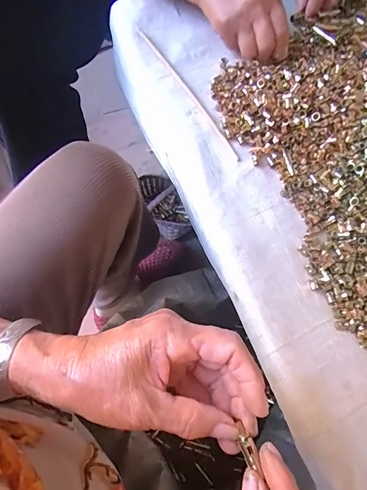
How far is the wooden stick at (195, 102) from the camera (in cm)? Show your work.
Opposite edges: (138, 27), (239, 162)
True span: about 20.8 cm
Span in the image = sqrt((239 - 138)^2 + (162 - 27)^2) = 169 px
Focal length: about 370 px
Depth = focal length * true span / span in the image = 370 * 20.8 / 169 = 45.5 cm
